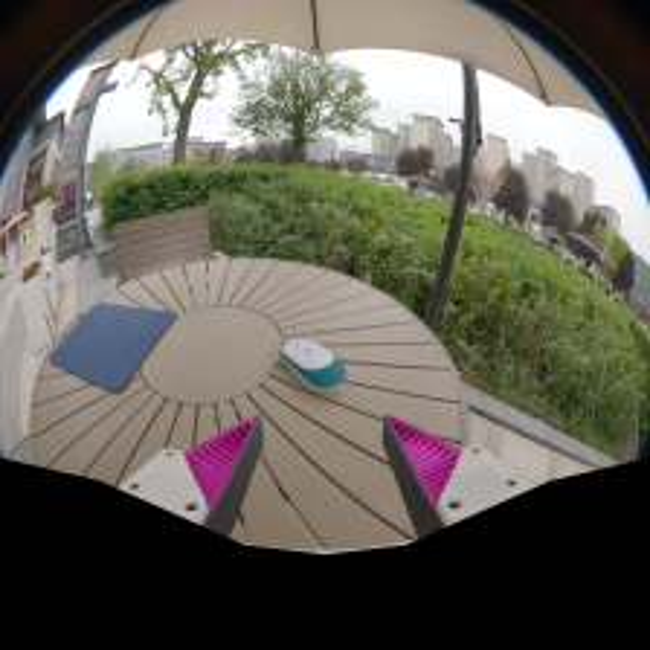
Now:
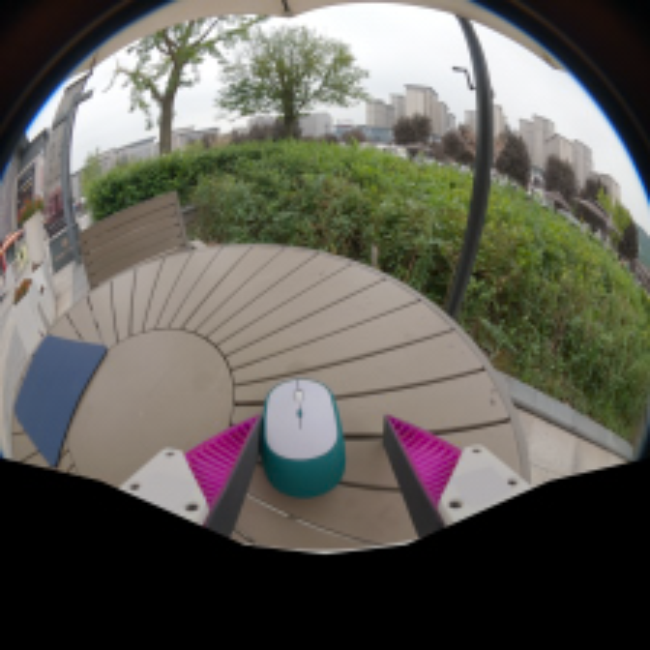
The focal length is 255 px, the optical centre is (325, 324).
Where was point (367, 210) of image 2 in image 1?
[363, 240]
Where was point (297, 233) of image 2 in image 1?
[298, 256]
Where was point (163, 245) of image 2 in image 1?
[190, 251]
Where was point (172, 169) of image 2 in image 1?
[185, 181]
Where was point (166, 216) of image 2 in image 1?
[196, 226]
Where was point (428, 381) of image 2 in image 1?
[397, 343]
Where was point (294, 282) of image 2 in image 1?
[314, 287]
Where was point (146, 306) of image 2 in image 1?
[205, 290]
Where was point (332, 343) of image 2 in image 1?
[340, 321]
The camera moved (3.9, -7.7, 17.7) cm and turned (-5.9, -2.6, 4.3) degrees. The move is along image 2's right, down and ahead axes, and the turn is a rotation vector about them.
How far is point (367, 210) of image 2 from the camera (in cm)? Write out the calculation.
Same point in image 1: (363, 240)
Lens distortion: too large to triangulate
Estimated depth ≈ 158.2 cm
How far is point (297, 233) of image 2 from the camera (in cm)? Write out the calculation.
Same point in image 1: (298, 256)
Lens distortion: small
Corrected for the turn = (298, 256) rotated by (5.9, 2.6, -4.3) degrees = (303, 229)
Disparity in x = 303 − 297 = 6 px, too small to triangulate
Estimated depth ≈ 189.2 cm
